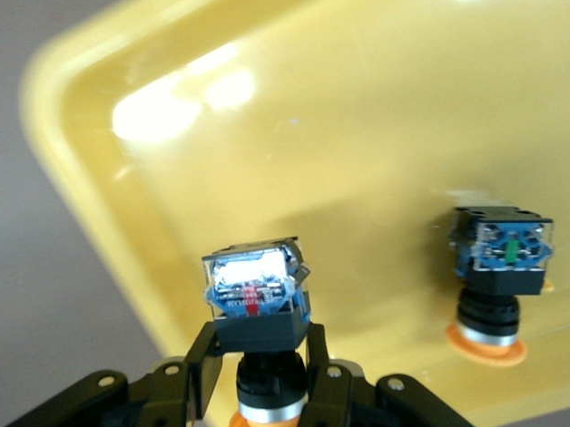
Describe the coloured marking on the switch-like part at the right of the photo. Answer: It has a small green mark in the middle of its blue section.
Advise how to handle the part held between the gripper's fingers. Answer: Grip it gently around its black neck and avoid squeezing the clear housing.
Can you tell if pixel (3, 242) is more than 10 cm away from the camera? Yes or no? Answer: yes
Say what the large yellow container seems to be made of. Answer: Smooth, shiny plastic
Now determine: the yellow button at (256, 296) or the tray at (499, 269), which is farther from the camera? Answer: tray
